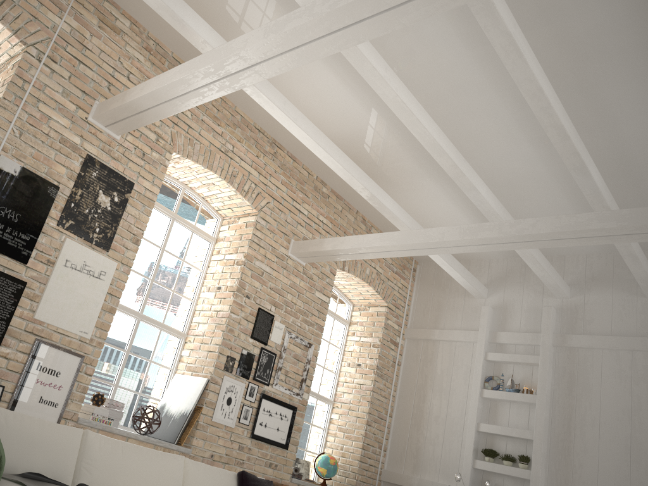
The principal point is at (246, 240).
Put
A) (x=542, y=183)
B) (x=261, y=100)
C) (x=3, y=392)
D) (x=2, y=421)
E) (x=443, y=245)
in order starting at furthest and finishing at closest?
(x=542, y=183), (x=443, y=245), (x=261, y=100), (x=3, y=392), (x=2, y=421)

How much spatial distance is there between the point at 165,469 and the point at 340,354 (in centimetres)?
540

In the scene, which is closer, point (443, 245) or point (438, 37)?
point (438, 37)

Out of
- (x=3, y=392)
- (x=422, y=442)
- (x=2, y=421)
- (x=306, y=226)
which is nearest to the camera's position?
(x=2, y=421)

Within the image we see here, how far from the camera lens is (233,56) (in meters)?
4.09

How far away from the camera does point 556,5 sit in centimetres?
449

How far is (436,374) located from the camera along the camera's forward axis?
871 cm

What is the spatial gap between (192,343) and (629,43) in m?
5.23

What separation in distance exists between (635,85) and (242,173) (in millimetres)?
4030

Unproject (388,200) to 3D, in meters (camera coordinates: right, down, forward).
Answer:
(1.73, -0.49, 6.88)

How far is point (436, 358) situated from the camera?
8.83m

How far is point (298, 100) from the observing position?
650 cm

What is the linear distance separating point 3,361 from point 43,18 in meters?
3.11

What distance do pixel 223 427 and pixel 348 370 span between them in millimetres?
3192

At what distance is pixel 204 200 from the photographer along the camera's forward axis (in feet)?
24.0

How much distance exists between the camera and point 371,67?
470 centimetres

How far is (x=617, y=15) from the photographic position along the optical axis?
443cm

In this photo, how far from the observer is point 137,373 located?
6460mm

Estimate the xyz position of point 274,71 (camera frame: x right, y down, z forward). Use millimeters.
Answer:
(210, -1233, 4119)

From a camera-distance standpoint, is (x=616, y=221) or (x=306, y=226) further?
(x=306, y=226)

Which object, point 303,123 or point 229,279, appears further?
point 229,279

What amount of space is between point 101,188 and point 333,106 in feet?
9.10

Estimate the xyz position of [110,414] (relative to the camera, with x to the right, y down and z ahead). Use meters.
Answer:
(-1.38, 1.77, 5.72)
